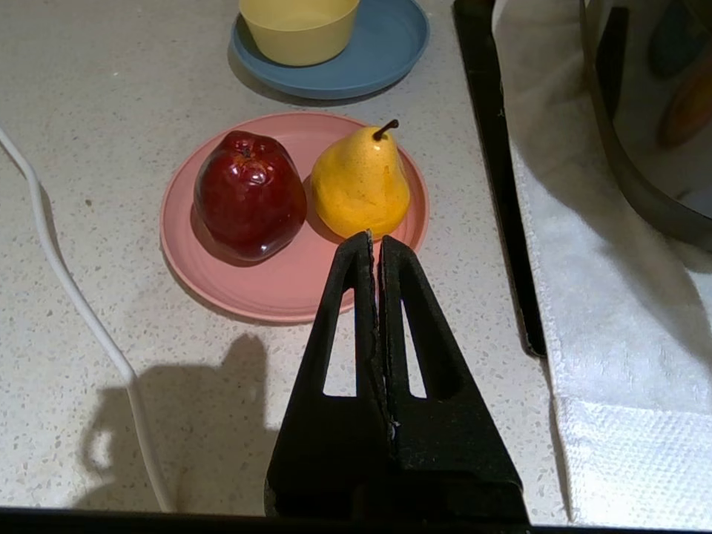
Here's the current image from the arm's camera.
Input: What is the depth value of the point at (144, 126), in centimeters? Tell me briefly.
Output: Looks like 41.9 centimeters.
Input: What is the depth value of the point at (555, 418), in centimeters? Tell me briefly.
Output: Looks like 29.3 centimeters.
Input: What is the depth value of the point at (231, 230), in centimeters? Tell me briefly.
Output: Looks like 30.8 centimeters.
Input: What is the depth value of the point at (423, 205), in centimeters? Tell me briefly.
Output: Looks like 35.3 centimeters.
Input: What is the depth value of the point at (99, 479), in centimeters? Tell me briefly.
Output: Looks like 26.6 centimeters.
